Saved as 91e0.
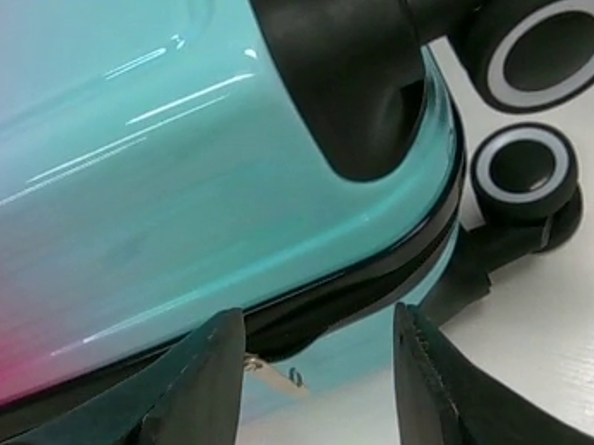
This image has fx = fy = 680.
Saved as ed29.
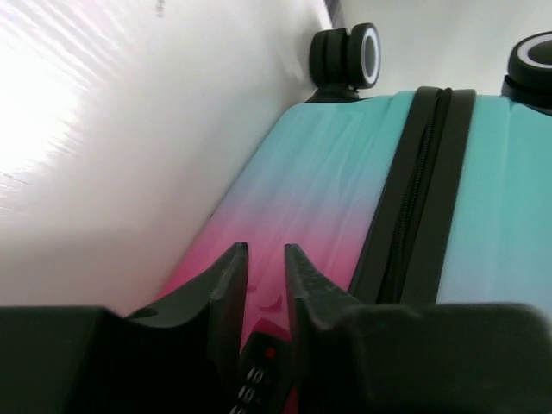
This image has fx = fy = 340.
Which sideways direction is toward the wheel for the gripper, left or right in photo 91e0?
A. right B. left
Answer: A
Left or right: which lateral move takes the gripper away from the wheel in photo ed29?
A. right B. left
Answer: B
